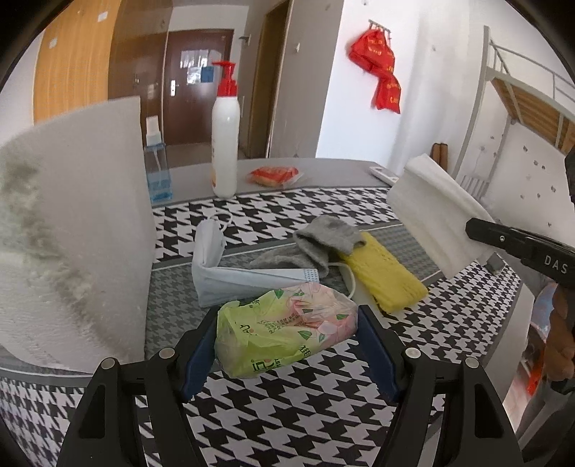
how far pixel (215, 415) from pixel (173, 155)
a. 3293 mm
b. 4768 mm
a
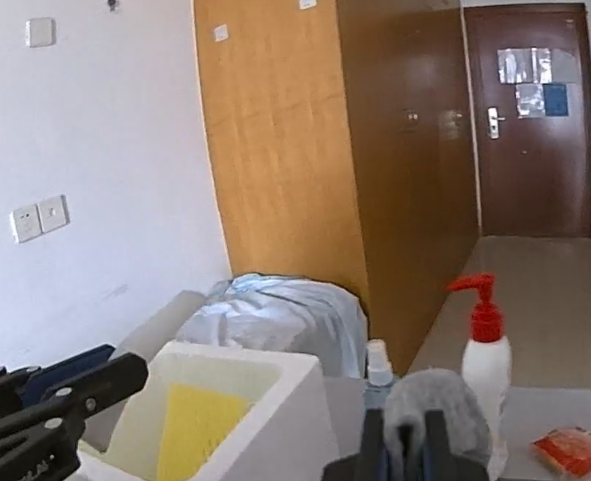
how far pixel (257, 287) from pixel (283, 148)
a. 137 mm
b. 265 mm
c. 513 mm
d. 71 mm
c
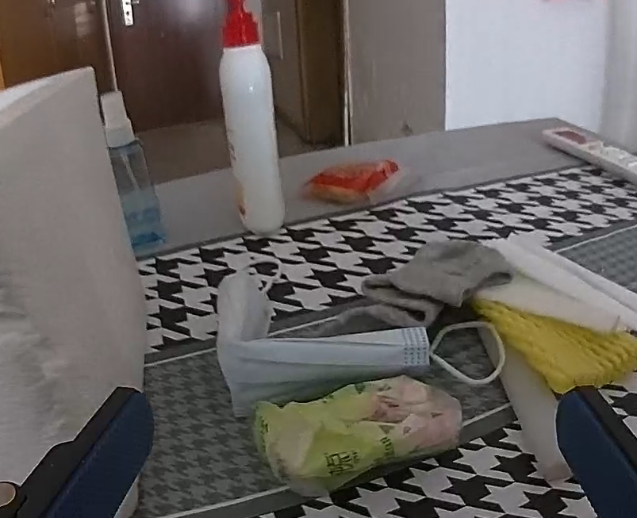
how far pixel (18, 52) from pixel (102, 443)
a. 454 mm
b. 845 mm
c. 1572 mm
c
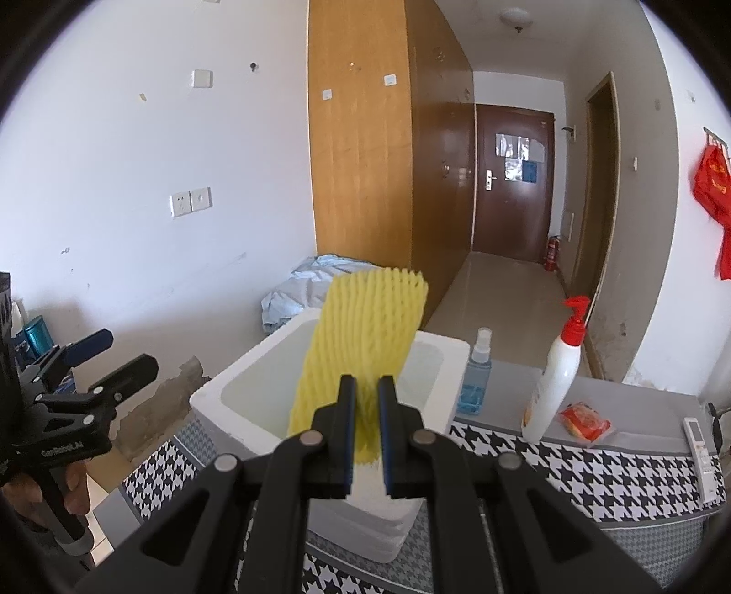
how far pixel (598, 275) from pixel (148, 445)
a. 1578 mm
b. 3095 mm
b
